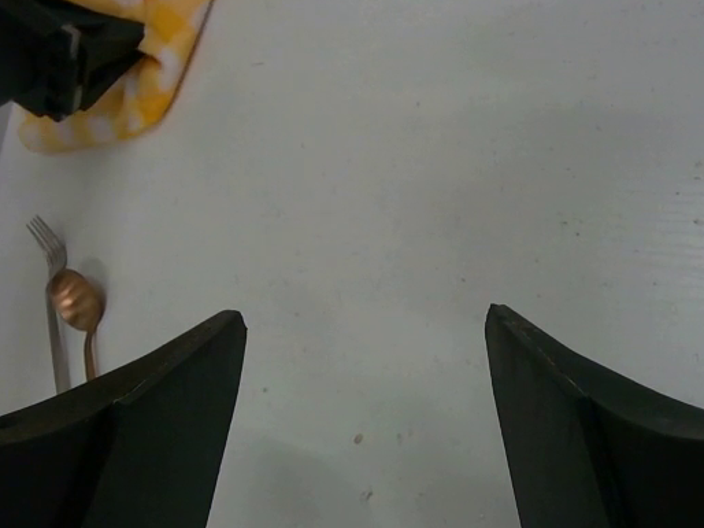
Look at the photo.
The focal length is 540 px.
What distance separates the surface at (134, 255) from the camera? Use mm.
About 420 mm.
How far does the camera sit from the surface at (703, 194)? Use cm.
About 20.0 cm.
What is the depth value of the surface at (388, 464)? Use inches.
About 10.4 in.
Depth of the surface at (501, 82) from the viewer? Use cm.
About 25.6 cm.
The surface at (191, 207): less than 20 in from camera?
Yes.
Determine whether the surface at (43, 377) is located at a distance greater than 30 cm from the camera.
Yes.
